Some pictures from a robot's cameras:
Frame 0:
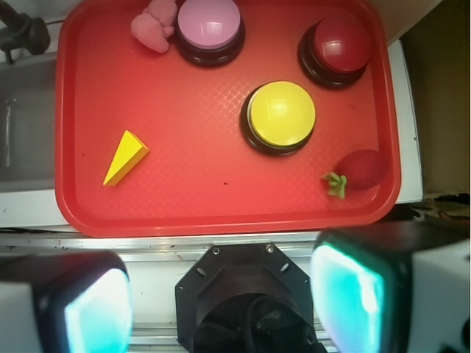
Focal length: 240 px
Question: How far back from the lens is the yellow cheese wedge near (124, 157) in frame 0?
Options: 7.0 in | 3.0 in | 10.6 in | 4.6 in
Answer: 10.6 in

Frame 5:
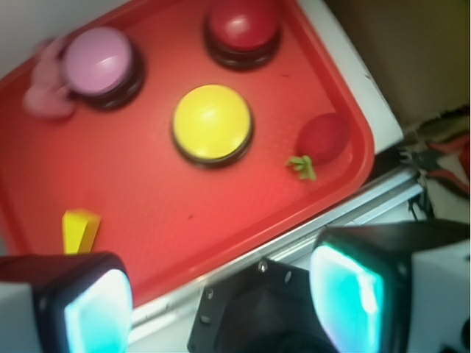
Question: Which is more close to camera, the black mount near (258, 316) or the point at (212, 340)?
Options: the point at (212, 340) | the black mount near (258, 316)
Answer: the black mount near (258, 316)

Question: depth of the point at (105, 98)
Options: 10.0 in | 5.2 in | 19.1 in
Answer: 10.0 in

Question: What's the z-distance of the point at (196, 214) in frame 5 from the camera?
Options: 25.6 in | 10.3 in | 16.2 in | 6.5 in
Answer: 10.3 in

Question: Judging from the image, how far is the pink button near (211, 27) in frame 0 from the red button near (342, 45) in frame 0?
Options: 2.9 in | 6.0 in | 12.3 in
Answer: 6.0 in

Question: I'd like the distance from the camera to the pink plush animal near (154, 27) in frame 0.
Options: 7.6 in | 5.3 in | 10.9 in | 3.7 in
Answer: 10.9 in

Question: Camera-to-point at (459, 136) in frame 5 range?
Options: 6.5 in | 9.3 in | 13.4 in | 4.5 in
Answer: 9.3 in

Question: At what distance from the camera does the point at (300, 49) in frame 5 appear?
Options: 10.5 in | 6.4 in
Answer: 10.5 in

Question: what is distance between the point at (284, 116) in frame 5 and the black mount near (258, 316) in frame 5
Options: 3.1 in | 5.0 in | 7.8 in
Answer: 7.8 in

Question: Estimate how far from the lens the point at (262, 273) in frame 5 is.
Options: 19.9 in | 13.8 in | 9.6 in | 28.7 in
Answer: 9.6 in

